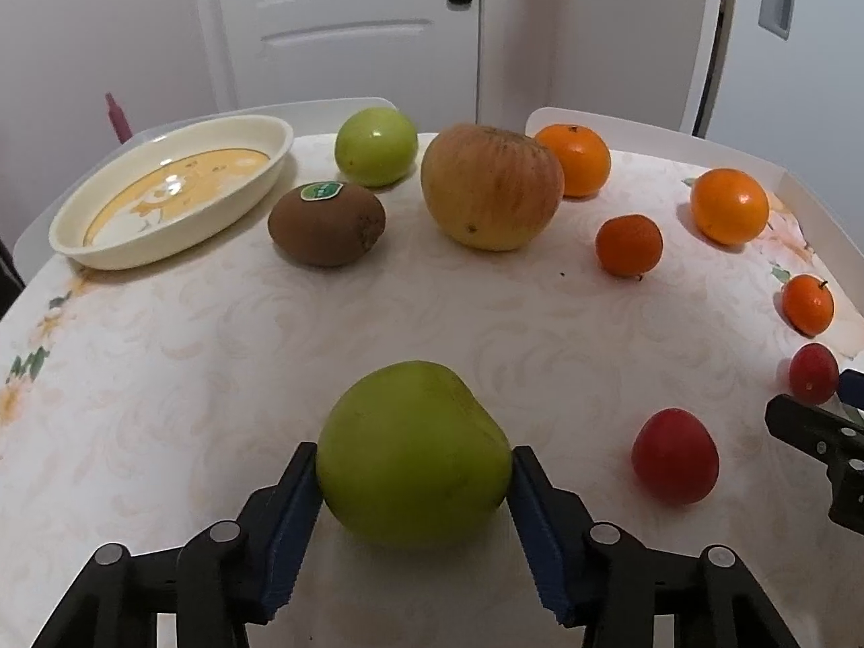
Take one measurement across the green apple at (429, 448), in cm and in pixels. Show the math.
Actual size ≈ 4.7 cm
Opposite edges: (339, 521), (482, 407)
Apparent size = √((482 − 339)² + (521 − 407)²) = 183 px
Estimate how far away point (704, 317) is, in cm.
17.7
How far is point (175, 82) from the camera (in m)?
0.814
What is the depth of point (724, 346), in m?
0.164
